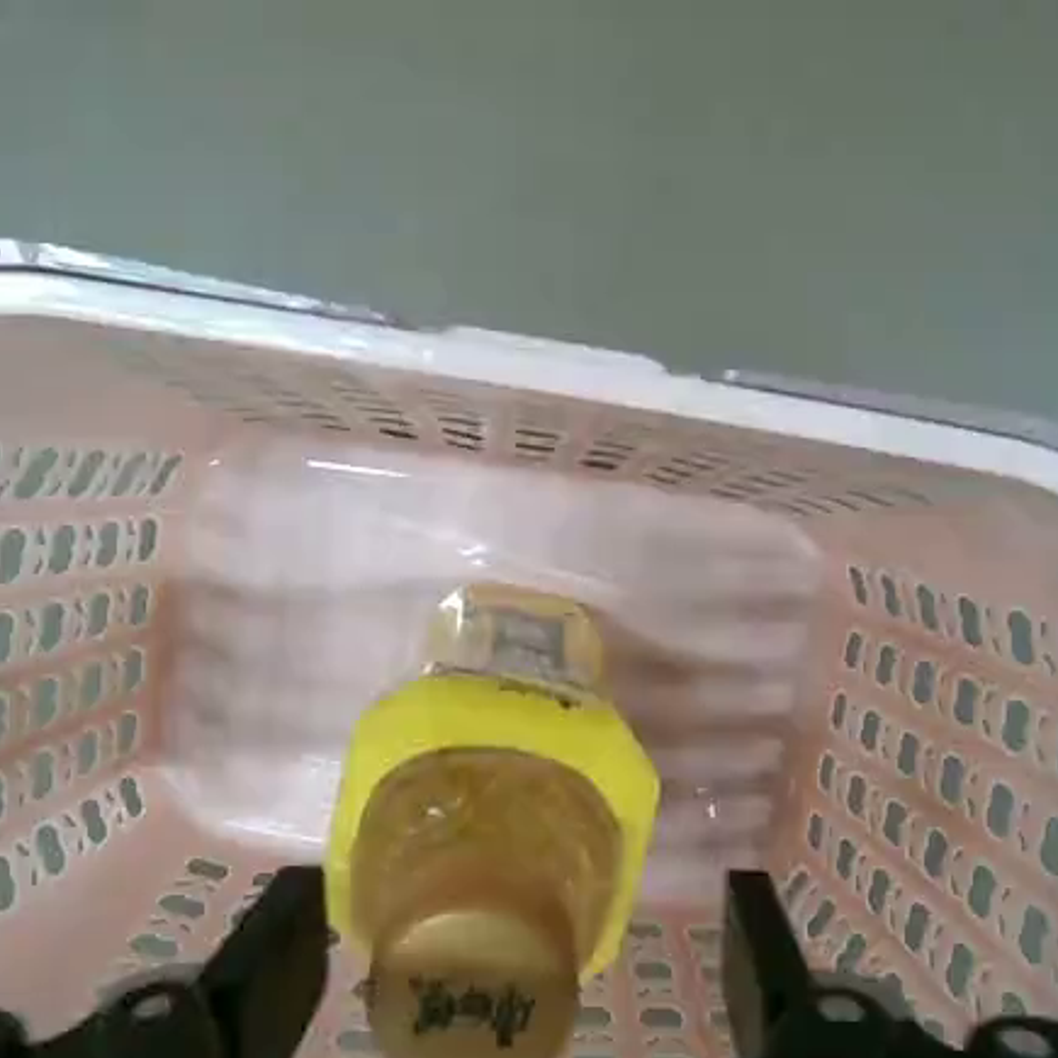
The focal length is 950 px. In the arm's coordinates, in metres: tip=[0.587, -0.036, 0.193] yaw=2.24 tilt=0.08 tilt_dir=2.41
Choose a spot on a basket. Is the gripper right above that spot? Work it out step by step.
Basket: pixel (139, 521)
Spot straight below the gripper: (528, 903)
Offset right in the image: about -0.121 m
Offset up in the image: about 0.059 m
Image right, in the arm's axes = (cos(yaw), sin(yaw)) = (cos(2.24), sin(2.24)) = (-0.620, 0.784)
Image up, in the arm's axes = (-sin(yaw), cos(yaw)) = (-0.784, -0.620)
Move = offset right * image right + offset up * image up = -0.121 * (-0.620, 0.784) + 0.059 * (-0.784, -0.620) = (0.029, -0.131) m
New position = tip + move = (0.587, -0.036) + (0.029, -0.131) = (0.616, -0.167) m
Length of the move = sqrt(0.029^2 + (-0.131)^2) = 0.134 m
Lined up (within 0.02 m)? 0.134 >= 0.02, so no
